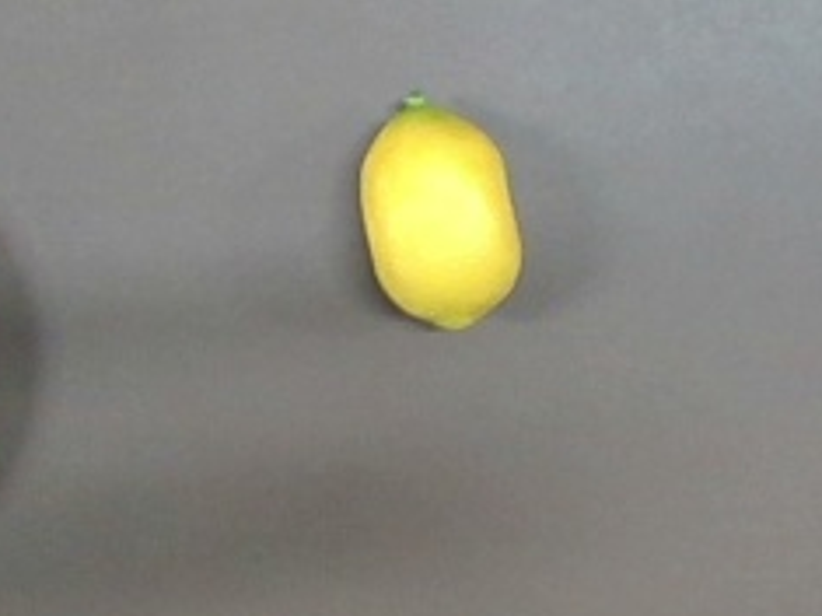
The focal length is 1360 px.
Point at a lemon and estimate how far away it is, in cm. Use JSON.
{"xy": [431, 173], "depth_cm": 50.7}
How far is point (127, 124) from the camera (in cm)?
56.3
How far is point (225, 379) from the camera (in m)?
0.575
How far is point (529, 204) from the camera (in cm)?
56.7
